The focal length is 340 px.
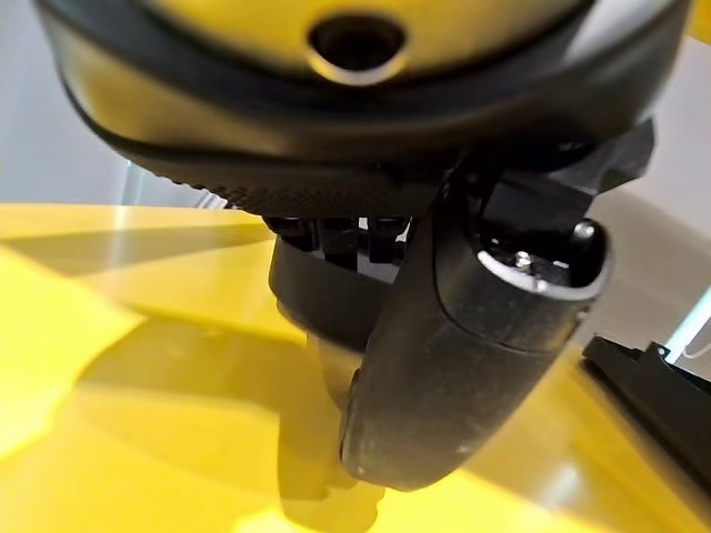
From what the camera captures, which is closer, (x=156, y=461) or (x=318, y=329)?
(x=156, y=461)

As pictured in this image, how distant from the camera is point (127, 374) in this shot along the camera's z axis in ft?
0.395

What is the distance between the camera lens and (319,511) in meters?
0.101

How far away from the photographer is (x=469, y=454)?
0.076 m

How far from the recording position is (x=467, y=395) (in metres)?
0.066

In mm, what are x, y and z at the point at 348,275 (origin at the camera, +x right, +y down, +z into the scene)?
(-9, -1, 124)

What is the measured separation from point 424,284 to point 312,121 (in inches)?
1.30

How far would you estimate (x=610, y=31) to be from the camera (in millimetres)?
42

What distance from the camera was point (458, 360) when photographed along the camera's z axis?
63 millimetres

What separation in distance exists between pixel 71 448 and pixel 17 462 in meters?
0.012

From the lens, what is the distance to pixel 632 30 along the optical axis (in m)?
0.042

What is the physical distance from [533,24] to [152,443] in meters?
0.135

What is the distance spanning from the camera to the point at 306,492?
0.343 feet

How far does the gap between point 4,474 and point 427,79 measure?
0.422ft

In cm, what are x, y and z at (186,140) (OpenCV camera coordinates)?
(-3.1, -2.3, 5.6)

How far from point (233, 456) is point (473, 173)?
10.8 centimetres

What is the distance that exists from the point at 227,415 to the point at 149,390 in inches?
1.12

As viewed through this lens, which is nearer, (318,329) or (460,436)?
(460,436)

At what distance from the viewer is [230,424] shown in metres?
0.117

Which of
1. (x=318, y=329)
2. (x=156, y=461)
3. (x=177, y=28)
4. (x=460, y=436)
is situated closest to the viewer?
(x=177, y=28)

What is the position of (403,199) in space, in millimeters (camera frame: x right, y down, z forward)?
(7, -16, 69)

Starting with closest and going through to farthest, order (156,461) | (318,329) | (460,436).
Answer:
1. (460,436)
2. (156,461)
3. (318,329)

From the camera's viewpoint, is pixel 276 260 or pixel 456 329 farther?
pixel 276 260
